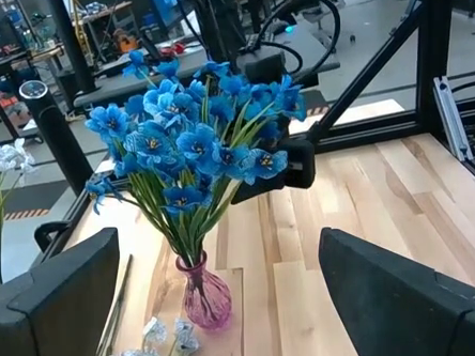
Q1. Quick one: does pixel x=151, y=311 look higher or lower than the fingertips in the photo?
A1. lower

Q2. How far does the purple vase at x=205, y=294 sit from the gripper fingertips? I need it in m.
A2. 0.322 metres

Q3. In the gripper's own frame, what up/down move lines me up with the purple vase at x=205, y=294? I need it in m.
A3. down 0.210 metres

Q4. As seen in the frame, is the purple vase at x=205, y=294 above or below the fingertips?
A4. below

